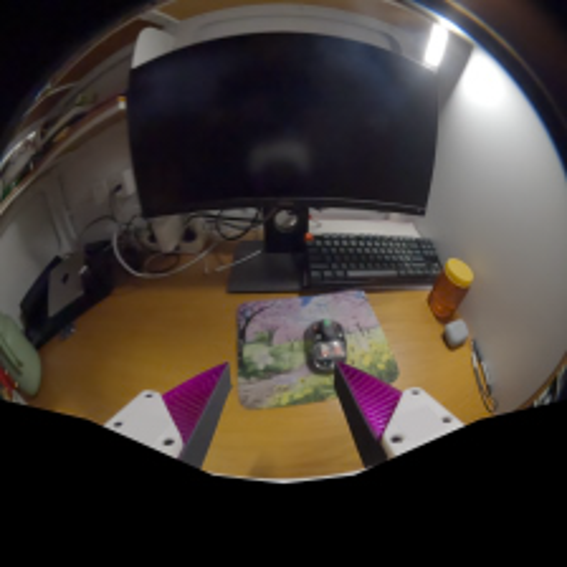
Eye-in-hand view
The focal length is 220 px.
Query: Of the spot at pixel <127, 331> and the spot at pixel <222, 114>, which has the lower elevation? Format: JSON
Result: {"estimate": "spot at pixel <127, 331>"}
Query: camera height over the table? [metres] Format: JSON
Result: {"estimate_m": 0.336}
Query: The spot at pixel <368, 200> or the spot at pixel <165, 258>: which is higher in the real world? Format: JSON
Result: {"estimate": "spot at pixel <368, 200>"}
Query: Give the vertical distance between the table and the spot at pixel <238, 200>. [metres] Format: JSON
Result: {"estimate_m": 0.195}
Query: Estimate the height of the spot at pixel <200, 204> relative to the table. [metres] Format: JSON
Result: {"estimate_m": 0.192}
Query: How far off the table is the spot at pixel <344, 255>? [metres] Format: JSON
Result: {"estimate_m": 0.061}
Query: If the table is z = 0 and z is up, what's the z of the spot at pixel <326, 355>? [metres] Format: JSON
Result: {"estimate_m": 0.026}
